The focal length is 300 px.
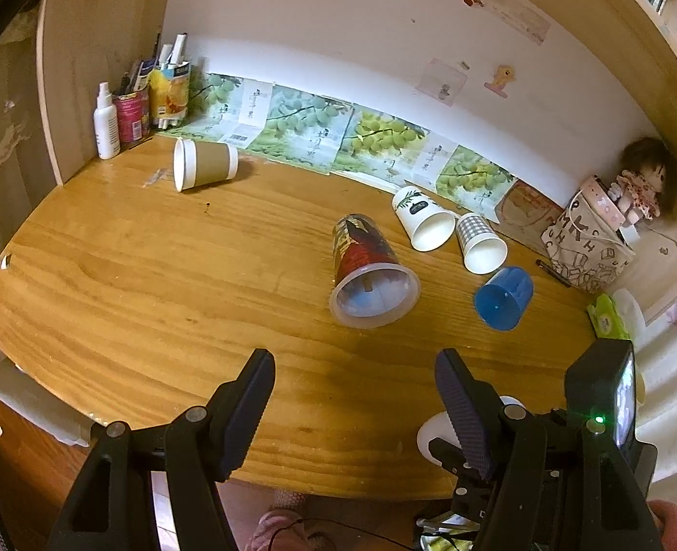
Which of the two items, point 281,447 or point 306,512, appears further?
point 306,512

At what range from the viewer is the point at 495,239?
1.283 feet

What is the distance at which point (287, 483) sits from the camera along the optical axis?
0.645ft

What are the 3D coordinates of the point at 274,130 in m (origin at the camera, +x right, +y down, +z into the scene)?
(-0.127, -0.281, 0.519)

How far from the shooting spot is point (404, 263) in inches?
15.49

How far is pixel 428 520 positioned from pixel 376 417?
2.780 ft

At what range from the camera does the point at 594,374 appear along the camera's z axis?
0.09 meters

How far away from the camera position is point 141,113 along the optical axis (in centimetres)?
36.6

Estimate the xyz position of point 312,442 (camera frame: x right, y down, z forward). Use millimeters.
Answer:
(-23, 142, 225)

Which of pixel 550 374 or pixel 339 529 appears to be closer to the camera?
pixel 550 374

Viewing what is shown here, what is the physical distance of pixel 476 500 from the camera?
12.1 centimetres

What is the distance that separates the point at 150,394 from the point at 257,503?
76.7cm

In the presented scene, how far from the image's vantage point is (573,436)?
58 mm

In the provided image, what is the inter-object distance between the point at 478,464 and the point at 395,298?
0.829 feet

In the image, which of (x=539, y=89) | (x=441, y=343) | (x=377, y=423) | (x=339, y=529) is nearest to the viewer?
(x=377, y=423)

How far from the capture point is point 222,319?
27.1 centimetres

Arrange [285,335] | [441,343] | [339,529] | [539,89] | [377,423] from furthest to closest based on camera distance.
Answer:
[339,529] > [539,89] > [441,343] > [285,335] > [377,423]

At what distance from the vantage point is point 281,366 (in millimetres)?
261

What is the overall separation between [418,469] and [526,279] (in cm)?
30.4

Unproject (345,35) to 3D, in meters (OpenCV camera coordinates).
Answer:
(0.005, -0.397, 0.374)

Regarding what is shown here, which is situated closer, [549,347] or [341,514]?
[549,347]

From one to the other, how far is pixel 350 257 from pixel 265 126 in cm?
39.3

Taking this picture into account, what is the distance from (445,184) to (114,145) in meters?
0.63
